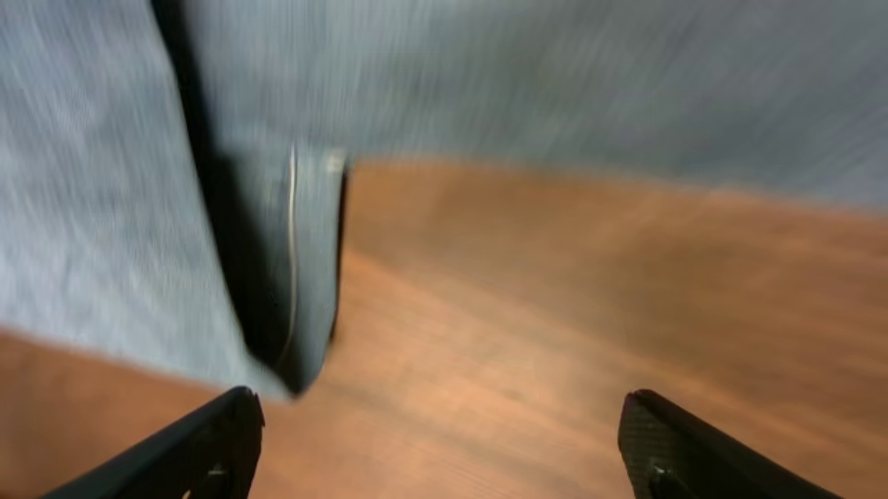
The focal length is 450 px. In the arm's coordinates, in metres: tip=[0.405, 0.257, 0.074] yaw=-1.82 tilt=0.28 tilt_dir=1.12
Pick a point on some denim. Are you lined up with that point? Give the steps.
Denim: at (701, 92)
Where the gripper would land: (500, 264)
Offset right in the picture ≈ 0.056 m
Offset up in the picture ≈ 0.063 m
Picture right, in the arm's axes = (cos(yaw), sin(yaw)) = (cos(-1.82), sin(-1.82)) = (-0.247, -0.969)
Picture up, in the arm's axes = (-sin(yaw), cos(yaw)) = (0.969, -0.247)
Move = offset right × picture right + offset up × picture up = 0.056 × (-0.247, -0.969) + 0.063 × (0.969, -0.247) = (0.047, -0.070) m
Goal = tip + move = (0.405, 0.257) + (0.047, -0.070) = (0.452, 0.187) m
Distance to move = √(0.047² + (-0.070)²) = 0.084 m
Lined up (within 0.02 m)? 0.084 ≥ 0.02, so no
